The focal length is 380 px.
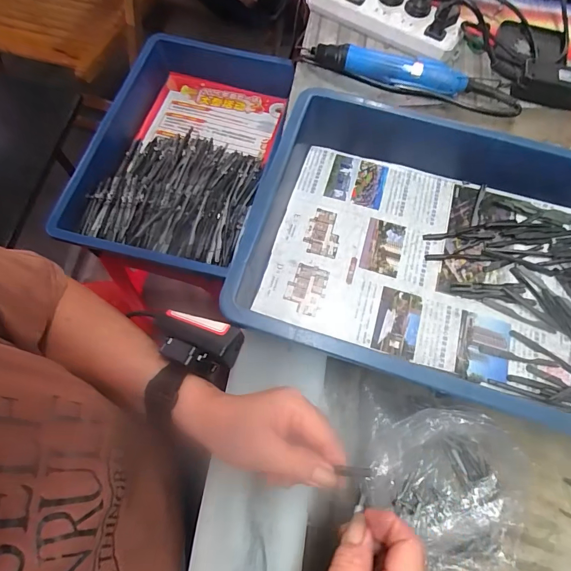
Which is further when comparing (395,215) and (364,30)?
(364,30)

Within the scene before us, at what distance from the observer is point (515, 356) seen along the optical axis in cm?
39.3

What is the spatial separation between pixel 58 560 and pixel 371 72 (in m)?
0.590

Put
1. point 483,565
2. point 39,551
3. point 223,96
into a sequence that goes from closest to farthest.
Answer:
point 39,551, point 483,565, point 223,96

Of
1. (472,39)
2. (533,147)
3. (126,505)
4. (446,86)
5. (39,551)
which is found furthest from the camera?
(472,39)

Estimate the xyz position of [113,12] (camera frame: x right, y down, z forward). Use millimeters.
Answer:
(-482, -764, 1075)

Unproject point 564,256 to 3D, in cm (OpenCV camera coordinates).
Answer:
(31.3, -3.2, 43.0)

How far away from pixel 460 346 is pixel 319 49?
436 millimetres

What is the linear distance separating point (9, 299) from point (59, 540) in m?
0.160

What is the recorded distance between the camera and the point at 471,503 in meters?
0.330

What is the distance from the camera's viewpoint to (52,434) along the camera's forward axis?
0.795 ft

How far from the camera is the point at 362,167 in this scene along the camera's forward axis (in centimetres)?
47.7

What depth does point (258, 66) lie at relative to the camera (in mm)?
690

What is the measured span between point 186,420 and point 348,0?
0.599 meters

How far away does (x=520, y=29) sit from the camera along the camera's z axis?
1.881 ft

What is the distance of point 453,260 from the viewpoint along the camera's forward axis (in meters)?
0.429

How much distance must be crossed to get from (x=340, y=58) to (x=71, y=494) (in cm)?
56.8

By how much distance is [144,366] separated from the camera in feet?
1.005

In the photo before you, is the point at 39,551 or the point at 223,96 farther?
the point at 223,96

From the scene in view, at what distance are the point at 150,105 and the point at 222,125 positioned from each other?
149mm

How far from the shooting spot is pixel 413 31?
538 millimetres

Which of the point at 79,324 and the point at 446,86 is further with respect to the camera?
the point at 446,86

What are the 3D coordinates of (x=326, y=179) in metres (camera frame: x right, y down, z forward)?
(0.050, -0.129, 0.468)
